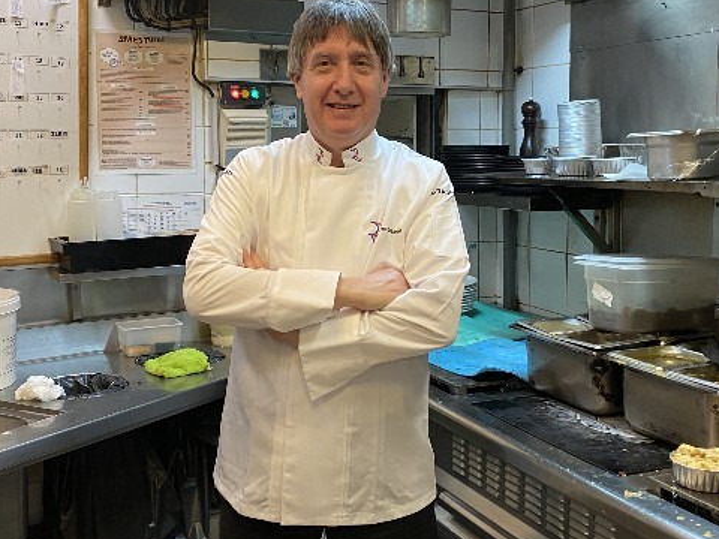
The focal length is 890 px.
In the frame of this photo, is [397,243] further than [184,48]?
No

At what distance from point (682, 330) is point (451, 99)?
157 cm

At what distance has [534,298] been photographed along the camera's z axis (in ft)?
10.9

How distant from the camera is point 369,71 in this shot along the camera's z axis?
168 centimetres

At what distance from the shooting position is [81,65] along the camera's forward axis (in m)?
2.79

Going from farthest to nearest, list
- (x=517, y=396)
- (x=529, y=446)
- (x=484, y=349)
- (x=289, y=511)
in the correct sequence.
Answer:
(x=484, y=349) > (x=517, y=396) > (x=529, y=446) > (x=289, y=511)

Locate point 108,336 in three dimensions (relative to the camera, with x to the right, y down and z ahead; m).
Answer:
(-0.80, 0.21, 2.87)

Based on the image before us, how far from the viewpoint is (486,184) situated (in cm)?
288

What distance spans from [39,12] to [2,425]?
1.28 metres

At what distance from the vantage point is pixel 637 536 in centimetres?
159

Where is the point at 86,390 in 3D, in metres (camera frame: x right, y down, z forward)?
(-0.73, 0.32, 2.40)

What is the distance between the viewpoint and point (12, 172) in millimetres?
2720

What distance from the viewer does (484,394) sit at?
2.31m

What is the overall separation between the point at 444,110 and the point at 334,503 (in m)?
2.13

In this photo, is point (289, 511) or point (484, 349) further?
point (484, 349)

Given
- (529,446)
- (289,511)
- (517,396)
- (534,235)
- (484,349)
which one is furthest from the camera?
(534,235)

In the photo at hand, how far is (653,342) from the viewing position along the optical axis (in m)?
2.08

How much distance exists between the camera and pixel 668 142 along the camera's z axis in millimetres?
2026

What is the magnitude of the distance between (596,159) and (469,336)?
77cm

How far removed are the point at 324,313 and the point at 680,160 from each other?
3.20 ft

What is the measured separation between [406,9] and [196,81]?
731 millimetres

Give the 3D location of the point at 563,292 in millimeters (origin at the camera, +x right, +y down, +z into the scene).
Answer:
(725, 82, 3151)

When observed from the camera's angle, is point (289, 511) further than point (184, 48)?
No
